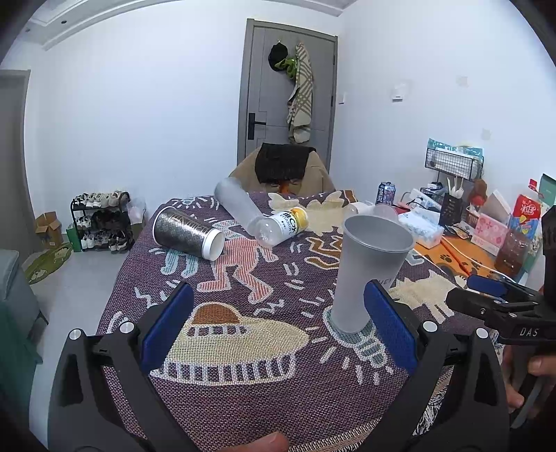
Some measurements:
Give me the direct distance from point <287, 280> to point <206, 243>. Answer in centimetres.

About 15.9 centimetres, straight-line.

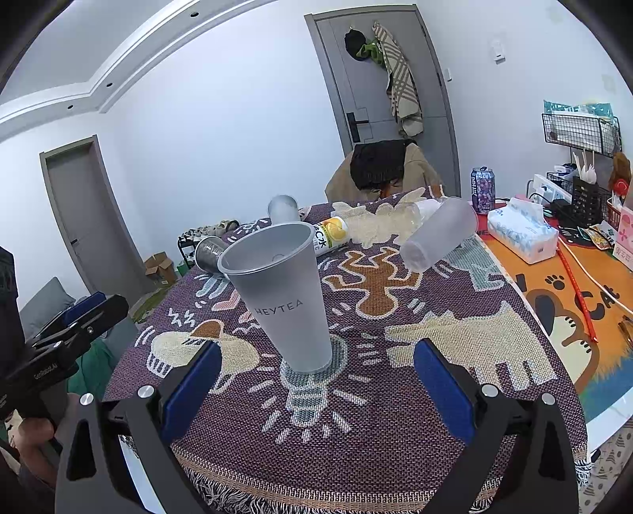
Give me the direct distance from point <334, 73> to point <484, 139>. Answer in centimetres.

About 114.2 centimetres, straight-line.

